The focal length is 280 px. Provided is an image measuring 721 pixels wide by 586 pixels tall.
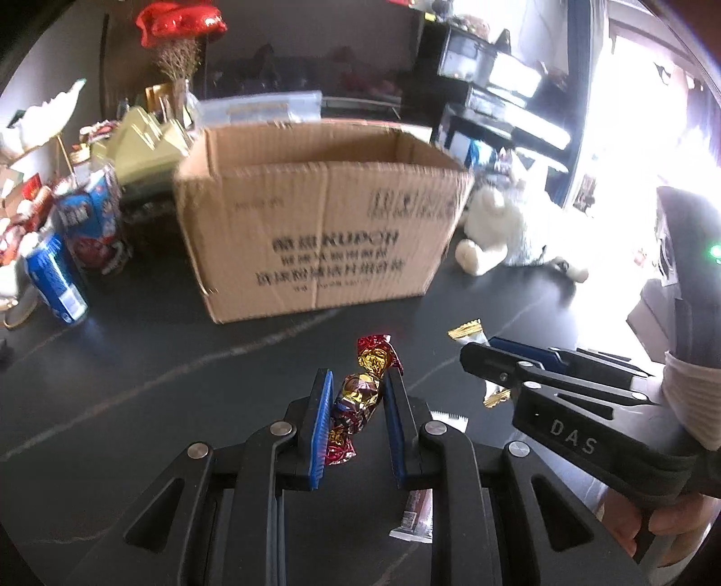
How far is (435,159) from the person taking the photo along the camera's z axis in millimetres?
248

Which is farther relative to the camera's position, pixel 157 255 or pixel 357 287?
pixel 157 255

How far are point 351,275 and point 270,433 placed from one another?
7.52 inches

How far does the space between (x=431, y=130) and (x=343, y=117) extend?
0.504m

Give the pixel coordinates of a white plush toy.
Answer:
[496, 226]

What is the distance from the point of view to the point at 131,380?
0.186 m

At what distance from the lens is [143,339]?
217 mm

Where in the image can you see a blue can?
(54, 280)

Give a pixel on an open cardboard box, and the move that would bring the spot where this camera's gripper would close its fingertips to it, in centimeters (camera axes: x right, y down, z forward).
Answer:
[316,226], offset (-3.0, -9.4, 6.6)

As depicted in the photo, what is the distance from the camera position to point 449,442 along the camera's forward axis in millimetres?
67

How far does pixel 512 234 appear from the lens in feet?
1.141

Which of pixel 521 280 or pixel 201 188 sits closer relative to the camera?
pixel 201 188

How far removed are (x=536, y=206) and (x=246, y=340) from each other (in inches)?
17.31

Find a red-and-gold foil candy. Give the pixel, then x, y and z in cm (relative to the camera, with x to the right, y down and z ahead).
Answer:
(361, 392), at (0.2, 3.4, 10.5)

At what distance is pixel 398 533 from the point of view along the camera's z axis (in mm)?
147

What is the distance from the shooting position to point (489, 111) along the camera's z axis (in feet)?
3.700

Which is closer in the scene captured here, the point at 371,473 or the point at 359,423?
the point at 359,423

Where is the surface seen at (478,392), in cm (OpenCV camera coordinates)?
(11.5, 8.2, 23.7)

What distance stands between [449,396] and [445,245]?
143mm

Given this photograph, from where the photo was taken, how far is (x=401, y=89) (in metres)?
1.308

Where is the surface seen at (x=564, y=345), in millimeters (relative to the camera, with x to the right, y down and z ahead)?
(281, 53, 295)
